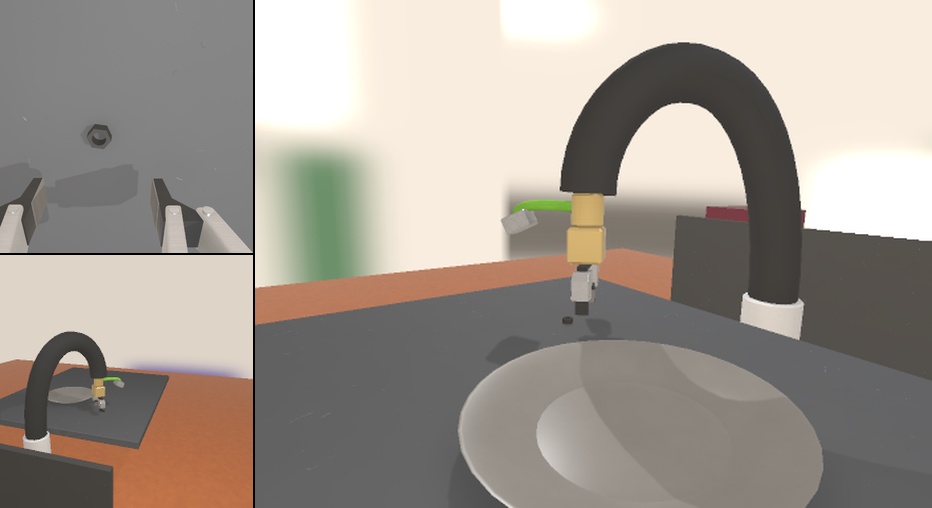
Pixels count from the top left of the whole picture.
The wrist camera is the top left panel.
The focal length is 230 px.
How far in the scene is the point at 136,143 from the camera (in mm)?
142

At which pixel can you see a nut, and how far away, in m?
[97,141], 0.138 m

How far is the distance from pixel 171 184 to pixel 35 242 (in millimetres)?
124

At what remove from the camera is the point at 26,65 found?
12.0cm

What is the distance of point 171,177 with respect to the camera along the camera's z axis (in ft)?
0.505

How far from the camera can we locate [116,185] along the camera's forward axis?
15.7 cm

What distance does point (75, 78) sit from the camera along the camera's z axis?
0.123 m

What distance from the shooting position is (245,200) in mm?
163

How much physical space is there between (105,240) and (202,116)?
0.125 metres

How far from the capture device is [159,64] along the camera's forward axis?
12.1 centimetres

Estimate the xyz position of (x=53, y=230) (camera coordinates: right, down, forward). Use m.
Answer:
(-0.058, 0.083, 0.177)

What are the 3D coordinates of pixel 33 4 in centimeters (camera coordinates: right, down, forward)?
(-4.5, -6.0, 10.7)

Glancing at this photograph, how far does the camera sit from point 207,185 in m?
0.157
